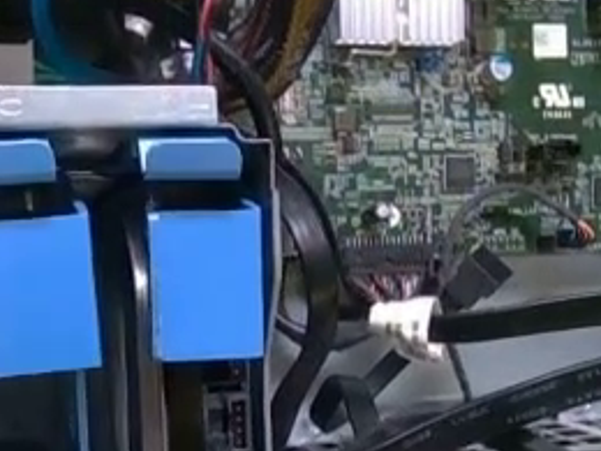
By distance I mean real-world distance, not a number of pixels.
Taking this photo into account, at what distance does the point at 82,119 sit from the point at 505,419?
9.0 cm

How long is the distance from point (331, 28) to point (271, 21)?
0.071 metres

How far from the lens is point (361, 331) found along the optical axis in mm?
298

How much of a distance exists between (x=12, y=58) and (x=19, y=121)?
0.058 meters

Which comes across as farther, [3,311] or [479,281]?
[479,281]

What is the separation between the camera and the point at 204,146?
15.5cm

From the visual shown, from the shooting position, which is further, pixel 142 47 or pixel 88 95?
pixel 142 47

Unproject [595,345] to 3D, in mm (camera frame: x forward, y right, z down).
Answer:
(354, 110, 46)

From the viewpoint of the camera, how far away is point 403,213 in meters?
0.317

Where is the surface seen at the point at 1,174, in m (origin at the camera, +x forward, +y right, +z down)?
(0.144, -0.048, -0.008)

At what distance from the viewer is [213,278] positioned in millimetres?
158

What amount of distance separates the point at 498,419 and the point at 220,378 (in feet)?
0.163

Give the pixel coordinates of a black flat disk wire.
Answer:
[572,385]

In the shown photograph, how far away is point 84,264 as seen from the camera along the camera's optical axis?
5.93 inches

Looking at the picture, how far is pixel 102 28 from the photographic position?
23.9cm

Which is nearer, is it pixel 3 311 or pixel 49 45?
pixel 3 311

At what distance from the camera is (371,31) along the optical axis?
30.8 cm

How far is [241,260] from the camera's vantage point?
0.159 meters
